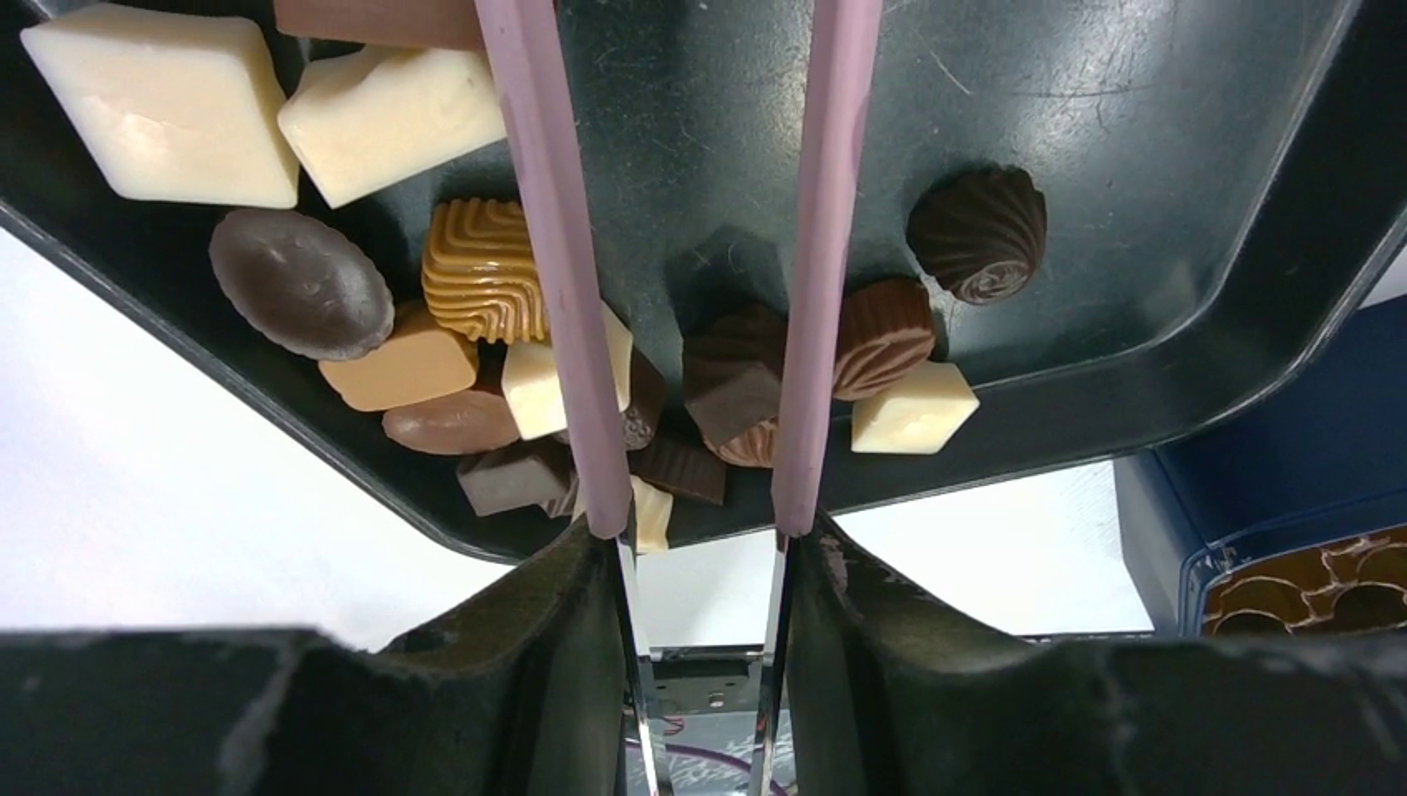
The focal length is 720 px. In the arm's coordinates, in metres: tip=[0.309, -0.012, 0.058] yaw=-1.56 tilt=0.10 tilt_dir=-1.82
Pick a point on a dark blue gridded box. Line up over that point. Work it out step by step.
Dark blue gridded box: at (1281, 481)
Where the gripper would land: (694, 382)
Offset right in the picture ≈ 0.155 m
Offset up in the picture ≈ -0.035 m
Picture right, in the arm's axes = (cos(yaw), sin(yaw)) = (cos(-1.56), sin(-1.56)) = (0.011, -1.000)
Picture up, in the arm's axes = (-sin(yaw), cos(yaw)) = (1.000, 0.011)
Move = offset right × picture right + offset up × picture up = 0.155 × (0.011, -1.000) + (-0.035) × (1.000, 0.011) = (-0.033, -0.155) m
New position = tip + move = (0.309, -0.012) + (-0.033, -0.155) = (0.276, -0.167) m
Distance to move = √((-0.033)² + (-0.155)²) = 0.158 m
Lined up before moving (within 0.02 m)? 0.158 ≥ 0.02, so no
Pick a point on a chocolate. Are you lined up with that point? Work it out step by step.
Chocolate: at (974, 231)
Where the gripper would land: (694, 382)
Offset right in the picture ≈ 0.059 m
Offset up in the picture ≈ 0.034 m
Picture right, in the arm's axes = (cos(yaw), sin(yaw)) = (cos(-1.56), sin(-1.56)) = (0.011, -1.000)
Picture up, in the arm's axes = (-sin(yaw), cos(yaw)) = (1.000, 0.011)
Move = offset right × picture right + offset up × picture up = 0.059 × (0.011, -1.000) + 0.034 × (1.000, 0.011) = (0.035, -0.059) m
New position = tip + move = (0.309, -0.012) + (0.035, -0.059) = (0.344, -0.071) m
Distance to move = √(0.035² + (-0.059)²) = 0.069 m
Lined up (within 0.02 m)? 0.069 ≥ 0.02, so no
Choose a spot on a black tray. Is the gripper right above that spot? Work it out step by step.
Black tray: at (1198, 116)
Where the gripper would land: (694, 382)
Offset right in the picture ≈ 0.106 m
Offset up in the picture ≈ 0.051 m
Picture right, in the arm's axes = (cos(yaw), sin(yaw)) = (cos(-1.56), sin(-1.56)) = (0.011, -1.000)
Picture up, in the arm's axes = (-sin(yaw), cos(yaw)) = (1.000, 0.011)
Move = offset right × picture right + offset up × picture up = 0.106 × (0.011, -1.000) + 0.051 × (1.000, 0.011) = (0.052, -0.105) m
New position = tip + move = (0.309, -0.012) + (0.052, -0.105) = (0.361, -0.117) m
Distance to move = √(0.052² + (-0.105)²) = 0.117 m
Lined up (within 0.02 m)? 0.117 ≥ 0.02, so no
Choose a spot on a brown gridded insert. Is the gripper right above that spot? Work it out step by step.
Brown gridded insert: at (1326, 589)
Where the gripper would land: (694, 382)
Offset right in the picture ≈ 0.213 m
Offset up in the picture ≈ -0.105 m
Picture right, in the arm's axes = (cos(yaw), sin(yaw)) = (cos(-1.56), sin(-1.56)) = (0.011, -1.000)
Picture up, in the arm's axes = (-sin(yaw), cos(yaw)) = (1.000, 0.011)
Move = offset right × picture right + offset up × picture up = 0.213 × (0.011, -1.000) + (-0.105) × (1.000, 0.011) = (-0.103, -0.214) m
New position = tip + move = (0.309, -0.012) + (-0.103, -0.214) = (0.206, -0.226) m
Distance to move = √((-0.103)² + (-0.214)²) = 0.237 m
Lined up (within 0.02 m)? 0.237 ≥ 0.02, so no
